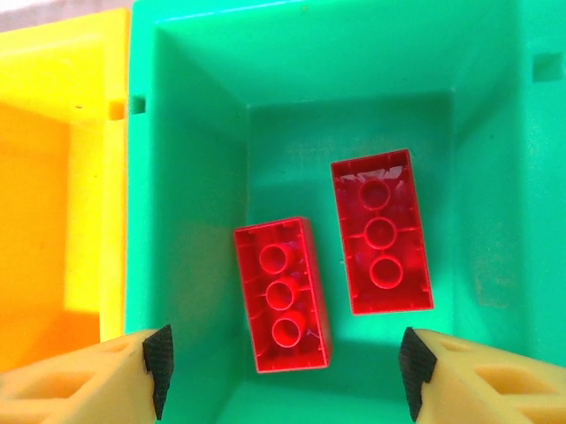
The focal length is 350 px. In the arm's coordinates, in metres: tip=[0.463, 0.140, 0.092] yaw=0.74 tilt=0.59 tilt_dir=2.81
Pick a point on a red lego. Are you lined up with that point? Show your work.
Red lego: pixel (284, 299)
Spot straight below the gripper: (330, 301)
Offset right in the image ≈ -0.018 m
Offset up in the image ≈ 0.002 m
Image right, in the arm's axes = (cos(yaw), sin(yaw)) = (cos(0.74), sin(0.74)) = (0.738, 0.674)
Image up, in the arm's axes = (-sin(yaw), cos(yaw)) = (-0.674, 0.738)
Move = offset right × image right + offset up × image up = -0.018 × (0.738, 0.674) + 0.002 × (-0.674, 0.738) = (-0.015, -0.011) m
Goal = tip + move = (0.463, 0.140) + (-0.015, -0.011) = (0.448, 0.129) m
Distance to move = √((-0.015)² + (-0.011)²) = 0.019 m
Lined up (within 0.02 m)? 0.019 < 0.02, so yes
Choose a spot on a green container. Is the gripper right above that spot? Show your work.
Green container: pixel (252, 94)
Spot straight below the gripper: (330, 301)
Offset right in the image ≈ -0.033 m
Offset up in the image ≈ 0.097 m
Image right, in the arm's axes = (cos(yaw), sin(yaw)) = (cos(0.74), sin(0.74)) = (0.738, 0.674)
Image up, in the arm's axes = (-sin(yaw), cos(yaw)) = (-0.674, 0.738)
Move = offset right × image right + offset up × image up = -0.033 × (0.738, 0.674) + 0.097 × (-0.674, 0.738) = (-0.090, 0.049) m
Goal = tip + move = (0.463, 0.140) + (-0.090, 0.049) = (0.373, 0.189) m
Distance to move = √((-0.090)² + 0.049²) = 0.102 m
Lined up (within 0.02 m)? 0.102 ≥ 0.02, so no
